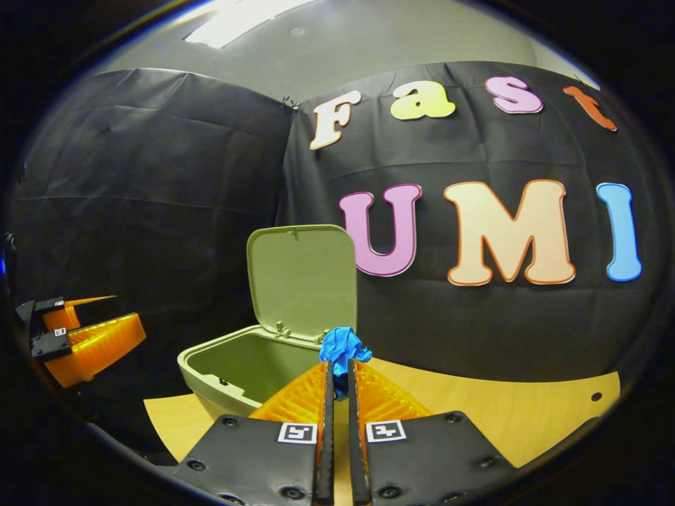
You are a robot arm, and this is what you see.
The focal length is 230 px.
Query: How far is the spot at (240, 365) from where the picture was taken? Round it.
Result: 30 cm
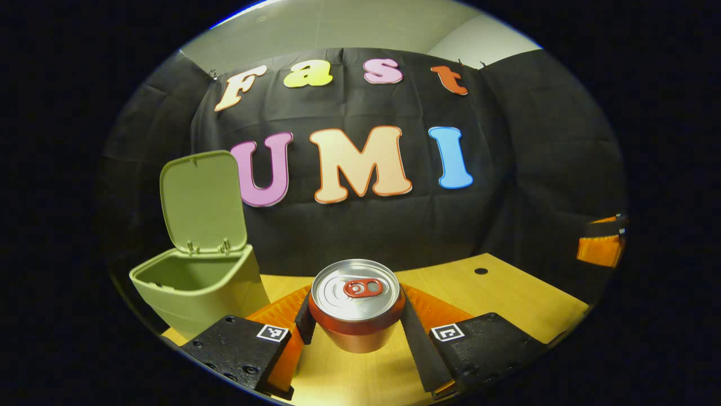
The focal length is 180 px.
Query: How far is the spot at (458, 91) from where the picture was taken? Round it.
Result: 61 cm
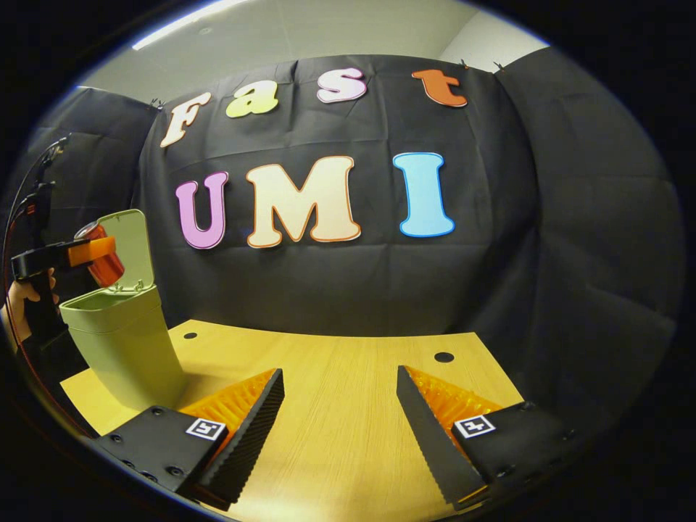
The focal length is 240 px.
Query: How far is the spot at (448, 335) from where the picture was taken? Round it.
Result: 68 cm
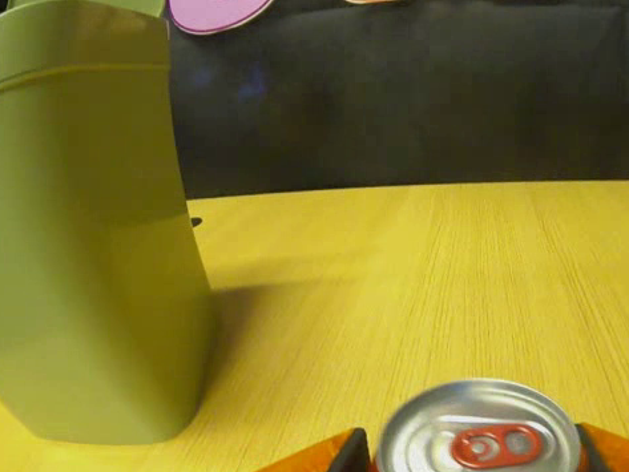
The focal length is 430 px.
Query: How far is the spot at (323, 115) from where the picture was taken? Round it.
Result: 66 cm
